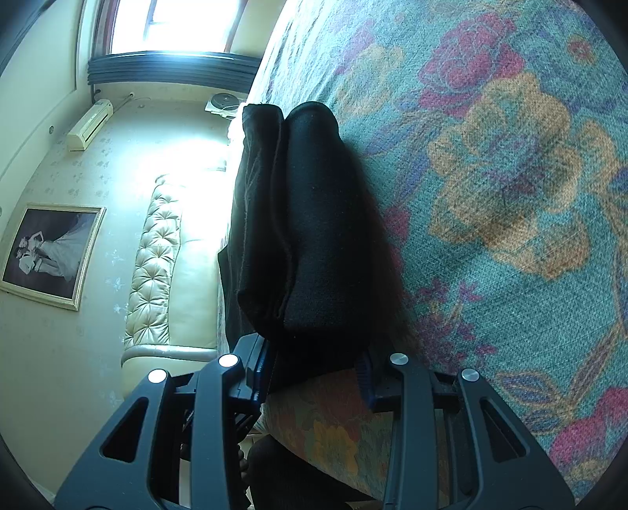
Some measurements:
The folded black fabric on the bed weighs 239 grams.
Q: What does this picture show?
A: A two-jawed gripper is at a folded black garment or cloth lying on a floral-patterned bedspread in a bedroom.
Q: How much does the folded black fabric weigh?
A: 239 grams
Q: How far apart are the tufted headboard at x=157, y=255 and the point at x=310, y=220 in real space, point to point? Round it.
A: 145cm.
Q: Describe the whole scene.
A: The view is turned on its side and shows a bedroom with a blue floral cover spread across the bed and a folded piece of black fabric on it, between the jaws of a dark gripper. Behind it are a cream tufted headboard, a pale wall with a framed picture, and a white air conditioner. A bright window lets light in at the top of the image.
Q: How far does pixel x=387, y=71 lie from the point of view of this shot? Round it.
A: 12cm.
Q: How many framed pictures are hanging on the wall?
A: One
